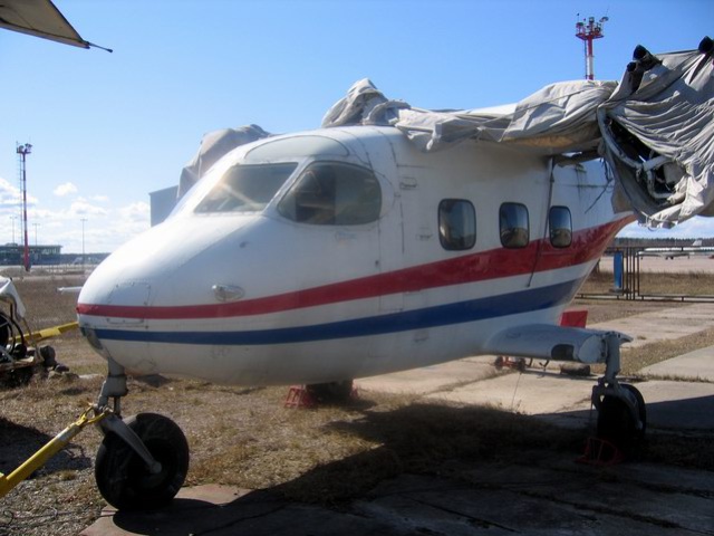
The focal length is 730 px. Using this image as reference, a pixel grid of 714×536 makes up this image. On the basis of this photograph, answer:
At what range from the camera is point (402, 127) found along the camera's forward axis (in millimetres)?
7246

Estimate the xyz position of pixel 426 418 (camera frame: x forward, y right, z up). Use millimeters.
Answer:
(8641, 823, -1771)

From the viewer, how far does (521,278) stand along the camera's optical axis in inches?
319

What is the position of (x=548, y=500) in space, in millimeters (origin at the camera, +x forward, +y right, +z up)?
(5887, 1539, -1870)

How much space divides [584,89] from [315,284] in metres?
3.60

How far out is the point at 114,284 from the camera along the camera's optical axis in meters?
5.46

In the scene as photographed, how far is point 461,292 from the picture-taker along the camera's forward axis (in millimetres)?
7340

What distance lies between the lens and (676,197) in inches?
263

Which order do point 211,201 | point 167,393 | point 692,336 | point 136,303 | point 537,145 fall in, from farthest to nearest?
1. point 692,336
2. point 167,393
3. point 537,145
4. point 211,201
5. point 136,303

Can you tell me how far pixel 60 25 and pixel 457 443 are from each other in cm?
596

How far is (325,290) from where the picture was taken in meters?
6.00

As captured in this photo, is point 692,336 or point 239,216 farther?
point 692,336

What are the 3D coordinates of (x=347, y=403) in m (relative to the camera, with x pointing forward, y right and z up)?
(9.52, -0.12, -1.76)

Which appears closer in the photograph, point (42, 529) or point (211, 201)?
point (42, 529)

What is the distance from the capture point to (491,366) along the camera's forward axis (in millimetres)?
12570

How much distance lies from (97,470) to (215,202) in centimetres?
236

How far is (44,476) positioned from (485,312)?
4533mm

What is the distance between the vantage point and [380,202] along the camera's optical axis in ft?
21.7

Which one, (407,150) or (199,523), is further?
(407,150)

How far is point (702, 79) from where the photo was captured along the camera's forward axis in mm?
6930

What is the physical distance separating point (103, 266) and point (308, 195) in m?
1.76

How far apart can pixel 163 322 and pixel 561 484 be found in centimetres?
366

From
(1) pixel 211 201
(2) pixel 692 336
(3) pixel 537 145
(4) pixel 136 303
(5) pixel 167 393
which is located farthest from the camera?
(2) pixel 692 336
